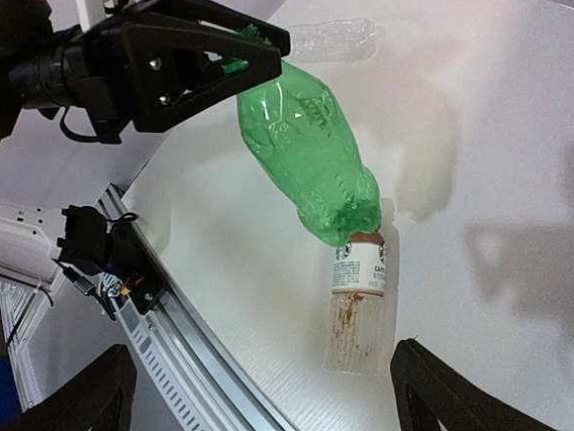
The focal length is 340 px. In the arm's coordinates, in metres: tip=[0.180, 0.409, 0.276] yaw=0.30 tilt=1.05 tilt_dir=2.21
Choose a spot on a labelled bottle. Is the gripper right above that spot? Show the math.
Labelled bottle: pixel (354, 326)
Spot straight below the gripper: (396, 356)
Gap right in the picture ≈ -0.028 m
Gap up in the picture ≈ 0.033 m
Picture right, in the arm's axes = (cos(yaw), sin(yaw)) = (cos(0.30), sin(0.30)) = (0.955, 0.296)
Picture up, in the arm's axes = (-sin(yaw), cos(yaw)) = (-0.296, 0.955)
Move = gap right × picture right + gap up × picture up = -0.028 × (0.955, 0.296) + 0.033 × (-0.296, 0.955) = (-0.037, 0.023) m
Target = tip + move = (0.180, 0.409) + (-0.037, 0.023) = (0.143, 0.432) m
Distance to move = √((-0.037)² + 0.023²) = 0.044 m
Lined up (within 0.02 m)? 0.044 ≥ 0.02, so no
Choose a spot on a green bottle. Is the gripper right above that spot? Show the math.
Green bottle: pixel (298, 134)
Spot straight below the gripper: (396, 356)
Gap right in the picture ≈ 0.000 m
Gap up in the picture ≈ 0.119 m
Picture right, in the arm's axes = (cos(yaw), sin(yaw)) = (cos(0.30), sin(0.30)) = (0.955, 0.296)
Picture up, in the arm's axes = (-sin(yaw), cos(yaw)) = (-0.296, 0.955)
Move = gap right × picture right + gap up × picture up = 0.000 × (0.955, 0.296) + 0.119 × (-0.296, 0.955) = (-0.035, 0.114) m
Target = tip + move = (0.180, 0.409) + (-0.035, 0.114) = (0.145, 0.523) m
Distance to move = √((-0.035)² + 0.114²) = 0.119 m
Lined up (within 0.02 m)? 0.119 ≥ 0.02, so no
